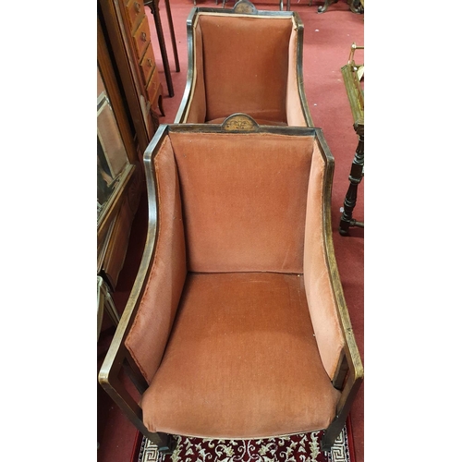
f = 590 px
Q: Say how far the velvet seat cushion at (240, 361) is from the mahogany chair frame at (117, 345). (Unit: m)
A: 0.33 m
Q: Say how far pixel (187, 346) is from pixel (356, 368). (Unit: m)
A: 0.46 m
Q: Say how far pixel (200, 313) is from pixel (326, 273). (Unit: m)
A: 0.38 m
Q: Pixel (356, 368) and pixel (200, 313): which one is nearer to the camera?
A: Pixel (356, 368)
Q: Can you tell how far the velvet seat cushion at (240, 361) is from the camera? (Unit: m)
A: 1.53 m
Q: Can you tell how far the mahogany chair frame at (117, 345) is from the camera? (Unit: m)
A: 1.40 m
